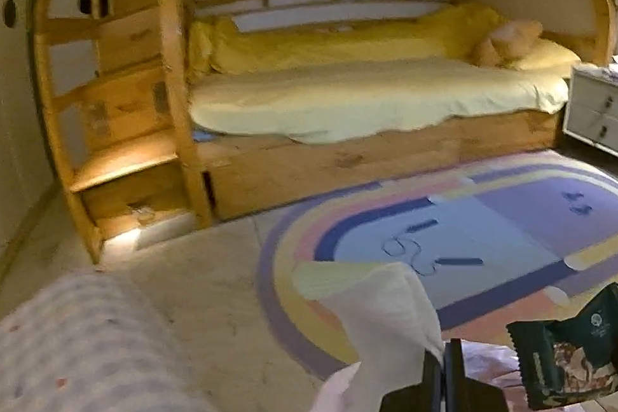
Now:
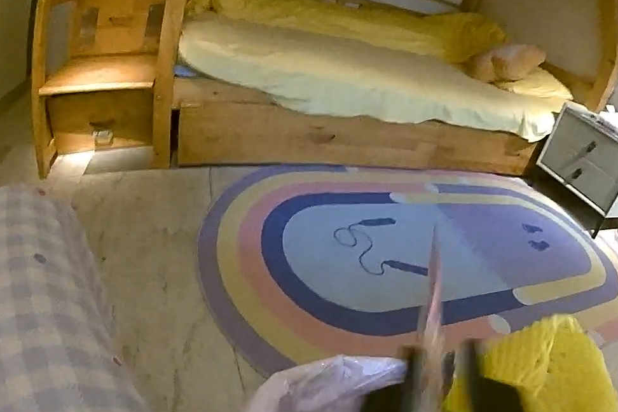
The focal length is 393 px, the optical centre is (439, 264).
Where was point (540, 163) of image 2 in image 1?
[566, 130]
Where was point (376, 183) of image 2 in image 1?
[413, 190]
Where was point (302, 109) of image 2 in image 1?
[324, 140]
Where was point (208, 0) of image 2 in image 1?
[206, 64]
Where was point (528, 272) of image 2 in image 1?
[575, 238]
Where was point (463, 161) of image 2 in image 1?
[491, 148]
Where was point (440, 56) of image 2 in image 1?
[443, 54]
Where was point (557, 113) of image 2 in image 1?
[568, 78]
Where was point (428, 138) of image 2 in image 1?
[450, 135]
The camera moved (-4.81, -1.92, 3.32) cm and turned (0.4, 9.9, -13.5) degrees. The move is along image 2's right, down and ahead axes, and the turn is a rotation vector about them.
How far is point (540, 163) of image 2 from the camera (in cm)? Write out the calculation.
Same point in image 1: (566, 130)
Lens distortion: too large to triangulate
Depth by eye ≈ 170.8 cm
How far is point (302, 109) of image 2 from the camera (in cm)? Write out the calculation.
Same point in image 1: (324, 140)
Lens distortion: too large to triangulate
Depth by eye ≈ 107.5 cm
